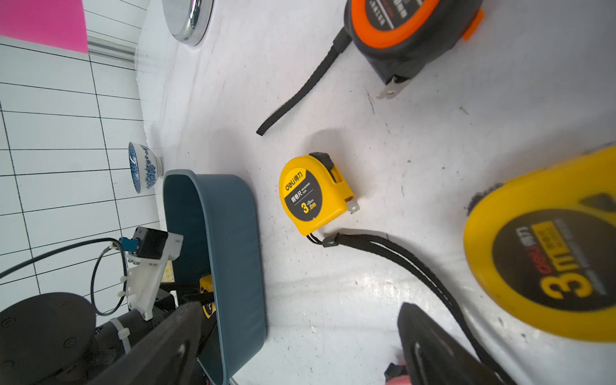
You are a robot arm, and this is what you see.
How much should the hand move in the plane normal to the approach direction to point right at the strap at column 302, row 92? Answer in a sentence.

Shift it 1 millimeter to the right and 77 millimeters up.

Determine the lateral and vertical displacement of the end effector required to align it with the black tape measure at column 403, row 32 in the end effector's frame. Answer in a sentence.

You'd go 44 millimeters to the right and 104 millimeters up.

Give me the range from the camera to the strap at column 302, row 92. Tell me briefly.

About 182 millimeters.

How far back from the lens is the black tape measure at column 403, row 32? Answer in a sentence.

The black tape measure at column 403, row 32 sits about 94 millimeters away.

